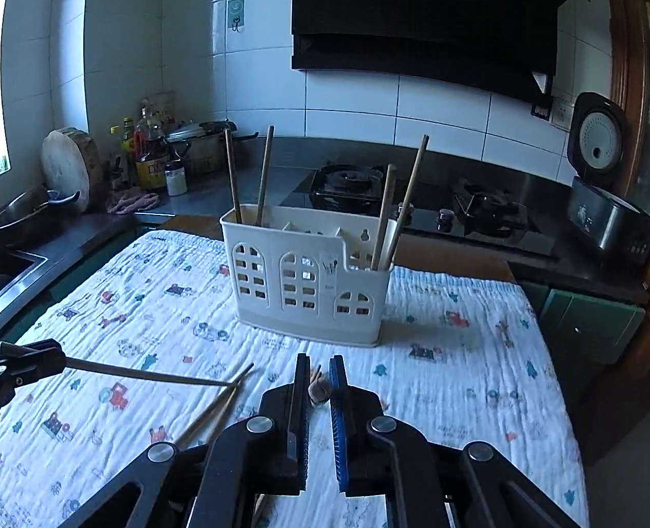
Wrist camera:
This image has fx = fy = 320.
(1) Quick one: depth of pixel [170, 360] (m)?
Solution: Around 0.339 m.
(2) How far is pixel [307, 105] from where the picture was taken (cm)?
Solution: Pixel [307, 105] sits about 107.3 cm away.
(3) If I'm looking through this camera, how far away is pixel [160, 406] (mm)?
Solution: The camera is 281 mm from pixel [160, 406].
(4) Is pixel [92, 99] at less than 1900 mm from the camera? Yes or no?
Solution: Yes
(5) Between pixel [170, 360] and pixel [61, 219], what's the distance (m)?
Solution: I get 0.874 m.
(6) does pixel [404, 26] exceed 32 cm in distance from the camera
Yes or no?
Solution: Yes
